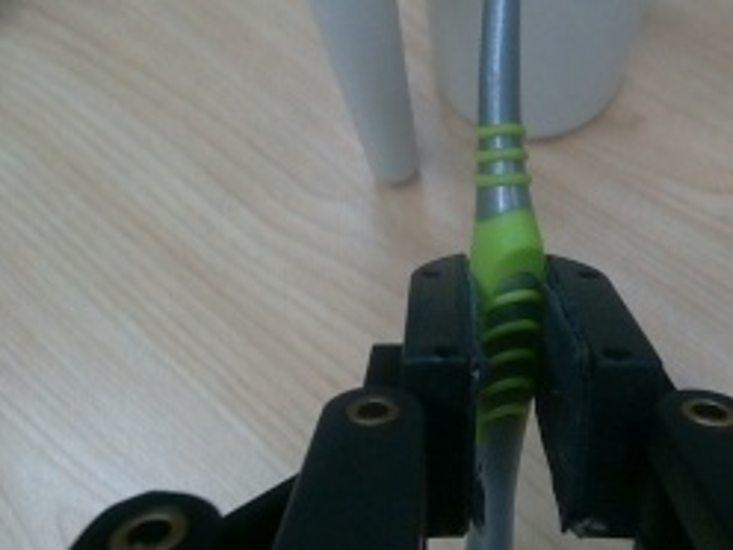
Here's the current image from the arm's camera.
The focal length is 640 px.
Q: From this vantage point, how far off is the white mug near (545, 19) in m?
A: 0.182 m.
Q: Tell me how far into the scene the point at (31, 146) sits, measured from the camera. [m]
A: 0.267 m.
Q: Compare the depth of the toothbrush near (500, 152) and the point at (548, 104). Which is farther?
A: The point at (548, 104).
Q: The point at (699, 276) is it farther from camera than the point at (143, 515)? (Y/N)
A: Y.
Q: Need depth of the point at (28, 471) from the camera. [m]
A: 0.210 m.
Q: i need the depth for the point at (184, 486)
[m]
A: 0.199 m.
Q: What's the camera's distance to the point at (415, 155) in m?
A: 0.220 m.
